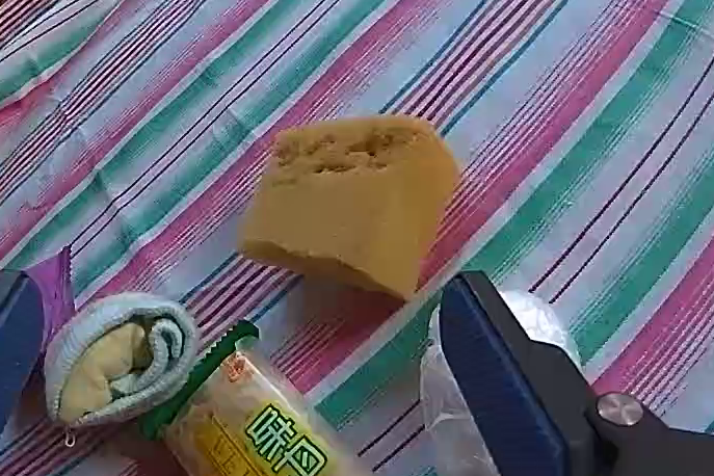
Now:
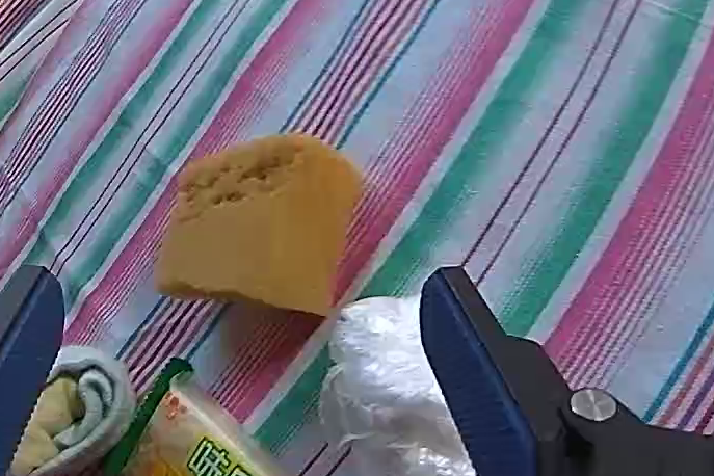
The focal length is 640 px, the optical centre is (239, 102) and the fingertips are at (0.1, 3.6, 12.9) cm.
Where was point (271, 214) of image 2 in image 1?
[383, 189]
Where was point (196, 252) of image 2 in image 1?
[290, 215]
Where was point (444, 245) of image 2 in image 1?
[535, 249]
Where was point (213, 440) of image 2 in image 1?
[279, 408]
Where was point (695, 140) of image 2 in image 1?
out of view
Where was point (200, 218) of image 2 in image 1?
[296, 184]
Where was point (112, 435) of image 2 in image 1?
[169, 391]
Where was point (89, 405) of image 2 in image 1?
[157, 355]
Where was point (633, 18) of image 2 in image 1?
out of view
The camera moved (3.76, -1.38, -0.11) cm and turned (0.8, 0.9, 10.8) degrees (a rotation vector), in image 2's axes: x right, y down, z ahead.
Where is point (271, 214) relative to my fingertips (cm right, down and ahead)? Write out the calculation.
Match in image 1: (383, 189)
Lens distortion: small
Without the rotation = (383, 189) rotated by (-0.8, -0.9, -10.8) degrees = (387, 170)
Disparity in x = 387 − 271 = 116 px
Pixels from centre = 387 − 239 = 148 px
Depth = (focal length × move right − pixels from centre × move ahead) ÷ disparity = (640 × 3.76 − 148 × (-0.11)) ÷ 116 = (2406.4 − (-16.28)) ÷ 116 = 2422.68 ÷ 116 = 20.9 cm
Right of the camera = (x − centre x) × depth ÷ focal length = (271 − 239) × 20.9 ÷ 640 = 1.0 cm
Down from the camera = (y − centre y) × depth ÷ focal length = (214 − 102) × 20.9 ÷ 640 = 3.7 cm
Offset = (right, down, depth) − fingertips = (1.0, 3.7, 20.9) − (0.1, 3.6, 12.9) = (0.9, 0.1, 8.0) cm
If I closed now, would that point be between the fingertips? no
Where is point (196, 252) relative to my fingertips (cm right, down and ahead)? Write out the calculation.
Match in image 1: (290, 215)
Lens distortion: small
Without the rotation = (290, 215) rotated by (-0.8, -0.9, -10.8) degrees = (301, 213)
Disparity in x = 301 − 196 = 105 px
Pixels from centre = 301 − 239 = 62 px
Depth = (focal length × move right − pixels from centre × move ahead) ÷ disparity = (640 × 3.76 − 62 × (-0.11)) ÷ 105 = (2406.4 − (-6.82)) ÷ 105 = 2413.22 ÷ 105 = 23.0 cm
Right of the camera = (x − centre x) × depth ÷ focal length = (196 − 239) × 23.0 ÷ 640 = -1.5 cm
Down from the camera = (y − centre y) × depth ÷ focal length = (252 − 102) × 23.0 ÷ 640 = 5.4 cm
Offset = (right, down, depth) − fingertips = (-1.5, 5.4, 23.0) − (0.1, 3.6, 12.9) = (-1.6, 1.8, 10.1) cm
If I closed now, would that point be between the fingertips? no
